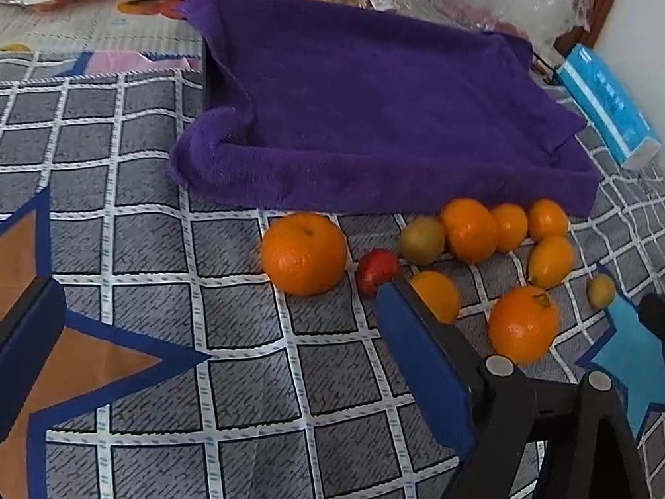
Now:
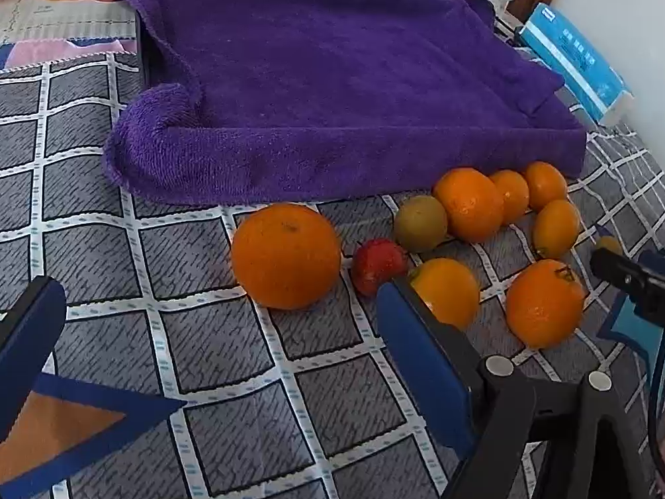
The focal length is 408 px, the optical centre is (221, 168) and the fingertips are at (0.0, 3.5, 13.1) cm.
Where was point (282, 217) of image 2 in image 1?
[302, 222]
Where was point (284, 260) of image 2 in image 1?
[299, 256]
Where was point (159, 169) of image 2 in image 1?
[212, 174]
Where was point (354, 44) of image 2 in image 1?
[392, 76]
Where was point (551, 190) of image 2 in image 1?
[551, 226]
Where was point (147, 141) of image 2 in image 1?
[204, 153]
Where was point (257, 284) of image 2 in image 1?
[277, 273]
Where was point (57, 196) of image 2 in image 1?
[128, 188]
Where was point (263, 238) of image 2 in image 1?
[285, 237]
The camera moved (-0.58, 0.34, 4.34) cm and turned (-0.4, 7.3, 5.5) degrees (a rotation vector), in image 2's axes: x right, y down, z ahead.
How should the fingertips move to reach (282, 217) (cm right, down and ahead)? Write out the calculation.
Same point in image 1: (302, 222)
Lens distortion: small
Without the rotation = (302, 222) rotated by (0.4, -7.3, -5.5) degrees = (254, 213)
Disparity in x = 254 - 282 = -28 px
Pixels from centre = 254 - 221 = 33 px
Depth = (focal length * move right - pixels from centre * move ahead) / disparity = (408 * (-0.58) - 33 * 4.34) / (-28) = (-236.64 - 143.22) / (-28) = -379.86 / (-28) = 13.6 cm
Right of the camera = (x - centre x) * depth / focal length = (282 - 221) * 13.6 / 408 = 2.0 cm
Down from the camera = (y - centre y) * depth / focal length = (217 - 168) * 13.6 / 408 = 1.6 cm
From the fingertips = (right, down, depth) - fingertips = (2.0, 1.6, 13.6) - (0.0, 3.5, 13.1) = (2.0, -1.9, 0.5) cm
Would closing now pinch that exact spot? maybe
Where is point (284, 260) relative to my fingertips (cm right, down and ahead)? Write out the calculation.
Same point in image 1: (299, 256)
Lens distortion: small
Without the rotation = (299, 256) rotated by (0.4, -7.3, -5.5) degrees = (254, 246)
Disparity in x = 254 - 284 = -30 px
Pixels from centre = 254 - 221 = 33 px
Depth = (focal length * move right - pixels from centre * move ahead) / disparity = (408 * (-0.58) - 33 * 4.34) / (-30) = (-236.64 - 143.22) / (-30) = -379.86 / (-30) = 12.7 cm
Right of the camera = (x - centre x) * depth / focal length = (284 - 221) * 12.7 / 408 = 2.0 cm
Down from the camera = (y - centre y) * depth / focal length = (260 - 168) * 12.7 / 408 = 2.9 cm
From the fingertips = (right, down, depth) - fingertips = (2.0, 2.9, 12.7) - (0.0, 3.5, 13.1) = (2.0, -0.6, -0.4) cm
Would closing now pinch that exact spot? maybe
